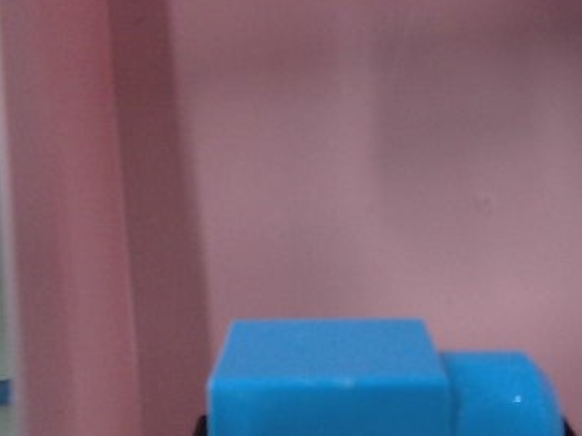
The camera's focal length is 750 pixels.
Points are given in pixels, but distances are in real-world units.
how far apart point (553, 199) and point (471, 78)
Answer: 0.062 meters.
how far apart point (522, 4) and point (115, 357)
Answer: 0.219 meters.
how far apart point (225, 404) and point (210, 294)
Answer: 0.203 meters.
